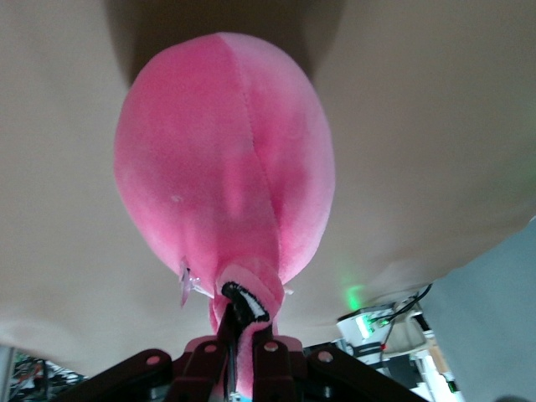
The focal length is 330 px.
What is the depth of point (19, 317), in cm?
56.9
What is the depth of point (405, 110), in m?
0.33
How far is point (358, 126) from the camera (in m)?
0.34
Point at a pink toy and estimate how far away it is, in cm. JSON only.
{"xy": [226, 171], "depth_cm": 13.8}
